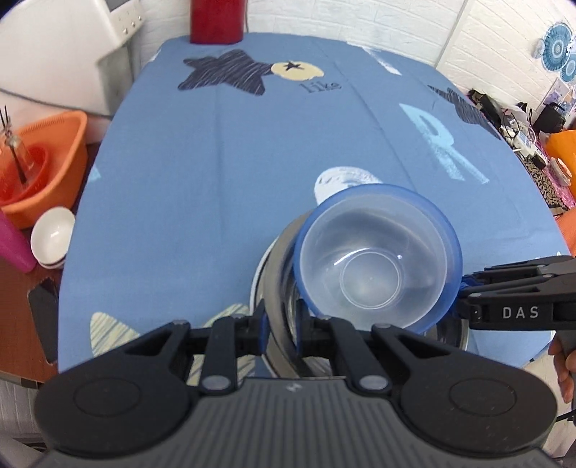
Along the viewing direction, how far away is the blue tablecloth at (215, 179)?
[a] 0.142 meters [b] 0.565 meters [c] 0.283 meters [d] 0.071 meters
Answer: [c] 0.283 meters
How far is the red container at (215, 21) from me, looking through this camera?
[a] 0.121 meters [b] 0.289 meters [c] 0.445 meters [d] 0.187 meters
Answer: [c] 0.445 meters
the depth at the spot at pixel (182, 345)?
[a] 0.079 meters [b] 0.030 meters [c] 0.049 meters [d] 0.128 meters
Answer: [a] 0.079 meters
What's nearer the camera in this picture, the steel bowl at (277, 273) or the spot at pixel (238, 241)?
[a] the steel bowl at (277, 273) [b] the spot at pixel (238, 241)
Answer: [a] the steel bowl at (277, 273)
